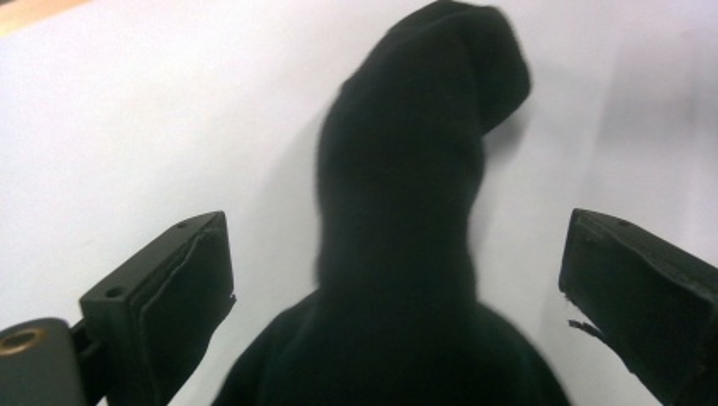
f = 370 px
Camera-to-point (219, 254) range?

It's 3.5 in away.

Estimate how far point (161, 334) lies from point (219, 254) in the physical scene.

Close to 1.0 in.

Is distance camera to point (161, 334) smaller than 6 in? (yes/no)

Yes.

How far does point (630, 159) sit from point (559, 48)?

~4.1 in

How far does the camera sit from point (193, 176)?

7.1 in or so.

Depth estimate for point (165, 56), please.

Point (165, 56) sits about 9.3 in away.

